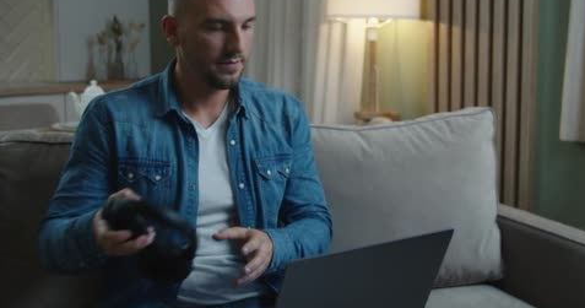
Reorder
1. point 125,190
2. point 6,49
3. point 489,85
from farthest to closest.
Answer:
point 6,49 > point 489,85 > point 125,190

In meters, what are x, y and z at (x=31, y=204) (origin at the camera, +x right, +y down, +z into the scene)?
(-0.56, 0.11, 1.69)

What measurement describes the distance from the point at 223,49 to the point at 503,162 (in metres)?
1.69

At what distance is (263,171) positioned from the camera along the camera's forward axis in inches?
64.4

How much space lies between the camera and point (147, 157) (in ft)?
5.10

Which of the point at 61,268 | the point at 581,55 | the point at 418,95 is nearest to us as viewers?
the point at 61,268

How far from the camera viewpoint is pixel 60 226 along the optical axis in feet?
4.70

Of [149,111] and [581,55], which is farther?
[581,55]

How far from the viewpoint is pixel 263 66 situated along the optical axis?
424cm

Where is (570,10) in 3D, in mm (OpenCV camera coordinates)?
(908, -468, 2564)

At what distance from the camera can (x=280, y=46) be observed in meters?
4.00

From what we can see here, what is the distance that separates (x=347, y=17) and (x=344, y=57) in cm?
42

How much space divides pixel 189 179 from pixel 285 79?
8.08ft

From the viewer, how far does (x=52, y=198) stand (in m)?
1.65

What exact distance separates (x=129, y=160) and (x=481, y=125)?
95cm

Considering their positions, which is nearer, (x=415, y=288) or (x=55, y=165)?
(x=415, y=288)

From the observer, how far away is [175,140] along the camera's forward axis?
61.8 inches

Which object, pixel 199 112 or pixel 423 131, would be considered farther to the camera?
pixel 423 131

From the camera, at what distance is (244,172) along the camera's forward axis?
1.61 metres

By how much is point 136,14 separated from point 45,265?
4213 millimetres

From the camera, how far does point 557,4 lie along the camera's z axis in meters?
2.70

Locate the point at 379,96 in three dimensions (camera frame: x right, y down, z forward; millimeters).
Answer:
(416, -275, 3774)

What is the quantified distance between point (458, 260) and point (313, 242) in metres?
0.52
